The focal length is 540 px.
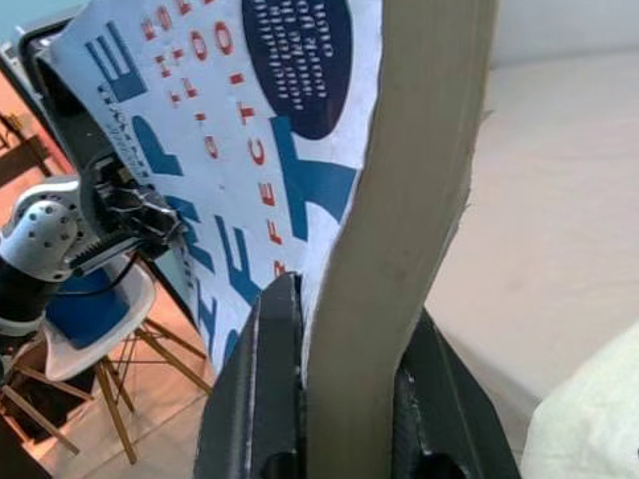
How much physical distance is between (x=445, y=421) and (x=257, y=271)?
0.089 m

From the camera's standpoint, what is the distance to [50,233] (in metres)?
0.354

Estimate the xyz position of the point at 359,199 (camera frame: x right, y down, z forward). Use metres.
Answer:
(0.005, -0.005, 0.065)

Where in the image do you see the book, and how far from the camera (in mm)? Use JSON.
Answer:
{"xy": [393, 175], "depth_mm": 65}

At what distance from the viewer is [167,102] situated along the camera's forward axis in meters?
0.157

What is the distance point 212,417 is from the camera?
6.7 cm

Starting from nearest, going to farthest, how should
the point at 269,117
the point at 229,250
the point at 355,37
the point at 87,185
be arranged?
1. the point at 355,37
2. the point at 269,117
3. the point at 229,250
4. the point at 87,185

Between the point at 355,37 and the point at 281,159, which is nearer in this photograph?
the point at 355,37

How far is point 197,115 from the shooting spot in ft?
0.461

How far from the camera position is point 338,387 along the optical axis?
0.237 ft

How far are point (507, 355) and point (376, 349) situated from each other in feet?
2.466

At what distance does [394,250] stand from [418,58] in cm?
2.3

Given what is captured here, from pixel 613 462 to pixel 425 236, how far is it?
466 mm

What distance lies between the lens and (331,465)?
0.074 meters

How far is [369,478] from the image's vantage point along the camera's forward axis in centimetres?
7.5

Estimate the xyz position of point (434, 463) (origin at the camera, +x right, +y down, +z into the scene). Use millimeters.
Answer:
(13, 26, 65)

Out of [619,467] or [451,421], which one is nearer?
[451,421]

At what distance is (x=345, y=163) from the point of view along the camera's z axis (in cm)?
7.0
